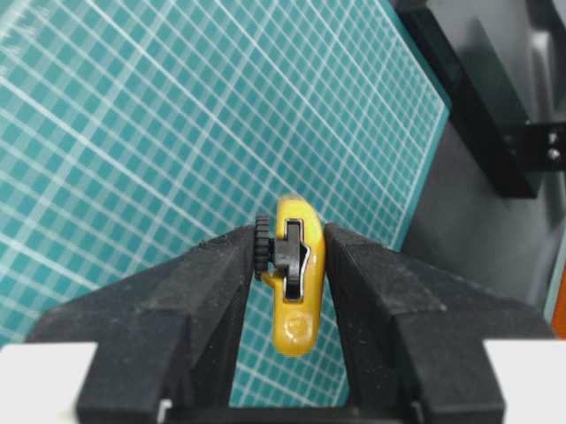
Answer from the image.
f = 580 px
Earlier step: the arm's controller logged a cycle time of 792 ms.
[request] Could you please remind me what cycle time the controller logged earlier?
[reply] The controller logged a cycle time of 792 ms.
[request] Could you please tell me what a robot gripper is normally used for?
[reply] Grasping and holding objects
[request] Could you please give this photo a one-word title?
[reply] Grasp
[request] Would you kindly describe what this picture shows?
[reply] Black gripper fingers are positioned around a small yellow object with a dark band, above a teal surface marked with a white grid.
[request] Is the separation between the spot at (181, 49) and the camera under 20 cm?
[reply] nope
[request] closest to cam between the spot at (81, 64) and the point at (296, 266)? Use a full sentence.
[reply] Between the spot at (81, 64) and the point at (296, 266), the one closer to the camera is the point at (296, 266).
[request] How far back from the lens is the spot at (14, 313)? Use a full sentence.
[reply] The spot at (14, 313) sits 21.7 cm from the camera.
